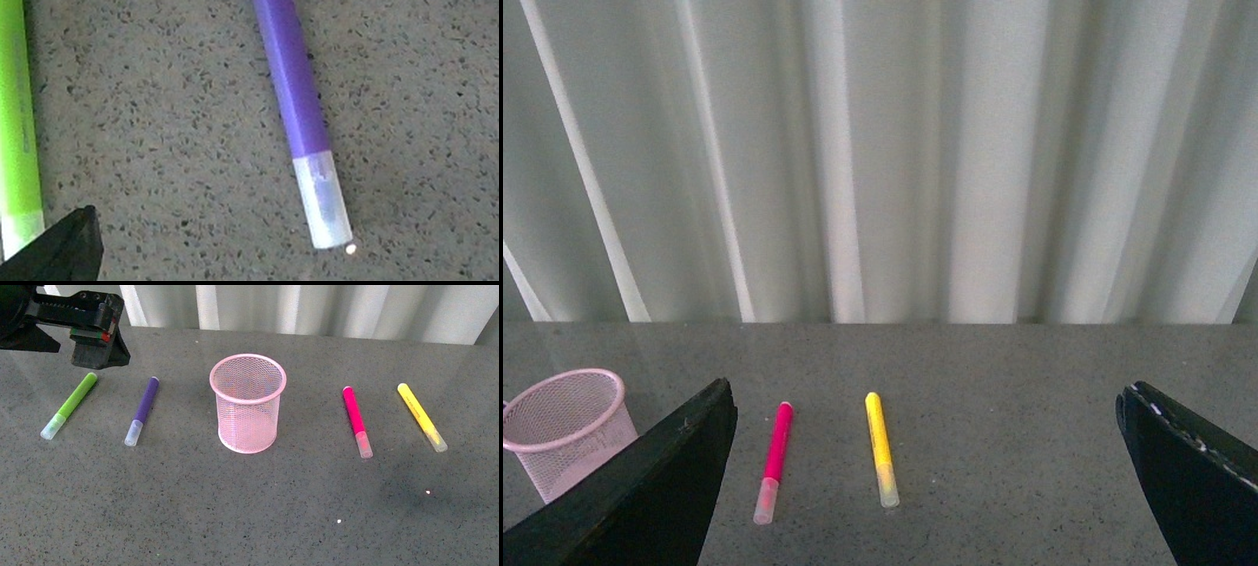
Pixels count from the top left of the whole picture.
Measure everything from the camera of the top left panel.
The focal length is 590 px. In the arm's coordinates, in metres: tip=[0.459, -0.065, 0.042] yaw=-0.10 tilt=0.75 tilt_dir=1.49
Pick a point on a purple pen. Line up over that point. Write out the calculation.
Purple pen: at (287, 86)
Going straight down, the gripper lands at: (301, 238)
Gap right in the picture ≈ -0.007 m
Gap up in the picture ≈ 0.056 m
Picture right, in the arm's axes = (cos(yaw), sin(yaw)) = (cos(-0.10), sin(-0.10)) = (0.995, -0.100)
Picture up, in the arm's axes = (-sin(yaw), cos(yaw)) = (0.100, 0.995)
Move = gap right × picture right + gap up × picture up = -0.007 × (0.995, -0.100) + 0.056 × (0.100, 0.995) = (-0.001, 0.056) m
Target = tip + move = (0.459, -0.065) + (-0.001, 0.056) = (0.458, -0.009) m
Length of the move = √((-0.001)² + 0.056²) = 0.056 m
Lined up to begin with (within 0.02 m)? 0.056 ≥ 0.02, so no
